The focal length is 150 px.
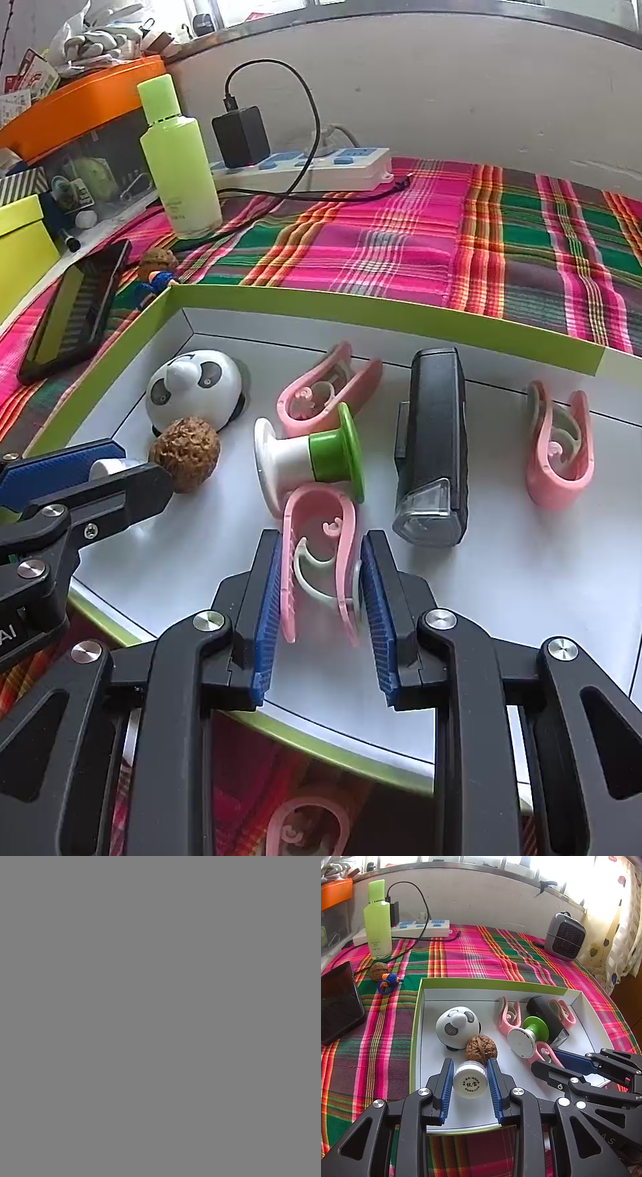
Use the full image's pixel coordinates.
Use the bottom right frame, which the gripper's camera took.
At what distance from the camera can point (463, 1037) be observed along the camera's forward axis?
0.137 metres

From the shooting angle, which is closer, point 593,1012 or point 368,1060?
point 368,1060

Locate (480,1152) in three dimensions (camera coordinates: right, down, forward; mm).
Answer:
(2, 111, 88)

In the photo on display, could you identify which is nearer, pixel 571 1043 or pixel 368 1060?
pixel 368 1060

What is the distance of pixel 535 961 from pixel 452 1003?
0.772 ft

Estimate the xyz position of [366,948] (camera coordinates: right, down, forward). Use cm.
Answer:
(-25.5, -15.9, 24.6)

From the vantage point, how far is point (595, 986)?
34.5 centimetres

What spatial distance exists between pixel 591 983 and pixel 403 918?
0.626 m

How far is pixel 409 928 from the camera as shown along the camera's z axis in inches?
10.88

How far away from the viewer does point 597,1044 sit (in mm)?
177

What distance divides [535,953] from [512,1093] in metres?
0.376

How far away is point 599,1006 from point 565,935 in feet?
0.675

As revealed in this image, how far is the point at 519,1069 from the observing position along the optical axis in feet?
0.473

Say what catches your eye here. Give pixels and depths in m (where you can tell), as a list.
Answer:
- small heater [564,936]: 0.327 m
- green bottle [377,921]: 0.171 m
- power strip [420,927]: 0.285 m
- panda toy [457,1026]: 0.138 m
- phone [338,1001]
- small white jar [469,1082]: 0.103 m

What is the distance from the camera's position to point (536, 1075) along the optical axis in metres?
0.132

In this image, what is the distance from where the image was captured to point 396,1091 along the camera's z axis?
0.346 feet

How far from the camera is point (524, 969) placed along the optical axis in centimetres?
27.1

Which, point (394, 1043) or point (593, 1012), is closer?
point (394, 1043)
